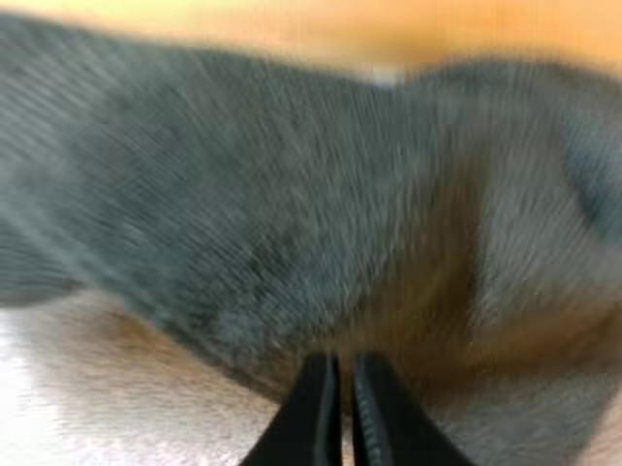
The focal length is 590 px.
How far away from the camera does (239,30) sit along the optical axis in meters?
0.213

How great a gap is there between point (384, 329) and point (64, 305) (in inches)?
3.98

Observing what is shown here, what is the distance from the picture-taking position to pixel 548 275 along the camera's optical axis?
20.0 centimetres

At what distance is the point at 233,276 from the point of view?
0.191 meters

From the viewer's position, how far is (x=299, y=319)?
0.623 ft

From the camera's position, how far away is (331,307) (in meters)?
0.190

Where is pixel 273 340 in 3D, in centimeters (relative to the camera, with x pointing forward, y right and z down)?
(18.9, -1.4, 3.2)

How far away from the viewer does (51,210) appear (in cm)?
18.9

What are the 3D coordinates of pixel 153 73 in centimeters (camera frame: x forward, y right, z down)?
(20.0, -5.6, -5.7)

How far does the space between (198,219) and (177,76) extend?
0.166 feet

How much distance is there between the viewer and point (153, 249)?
0.624 ft

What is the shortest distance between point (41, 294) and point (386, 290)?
0.356ft

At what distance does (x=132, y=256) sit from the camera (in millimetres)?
190

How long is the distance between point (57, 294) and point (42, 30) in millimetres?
89

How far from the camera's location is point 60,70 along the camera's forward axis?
0.647ft

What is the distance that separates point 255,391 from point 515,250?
0.097m

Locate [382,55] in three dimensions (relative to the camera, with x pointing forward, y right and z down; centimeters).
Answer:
(21.9, 2.4, -6.9)

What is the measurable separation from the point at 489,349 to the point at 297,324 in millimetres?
64
